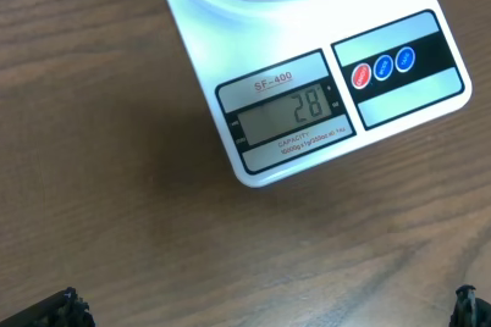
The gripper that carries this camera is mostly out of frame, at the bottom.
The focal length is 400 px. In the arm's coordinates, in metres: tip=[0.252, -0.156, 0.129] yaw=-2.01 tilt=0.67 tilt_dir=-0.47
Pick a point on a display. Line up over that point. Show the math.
Display: at (288, 109)
Going straight down, the gripper lands at: (262, 288)
Gap right in the image ~ 0.014 m
Gap up in the image ~ 0.100 m
Image right, in the arm's axes = (cos(yaw), sin(yaw)) = (cos(-2.01), sin(-2.01)) = (-0.425, -0.905)
Image up, in the arm's axes = (-sin(yaw), cos(yaw)) = (0.905, -0.425)
Move = gap right * image right + gap up * image up = 0.014 * (-0.425, -0.905) + 0.100 * (0.905, -0.425) = (0.085, -0.055) m
Target = tip + move = (0.252, -0.156) + (0.085, -0.055) = (0.337, -0.211) m
Distance to move = sqrt(0.085**2 + (-0.055)**2) = 0.101 m
Lined up already (within 0.02 m)? 0.101 >= 0.02, so no
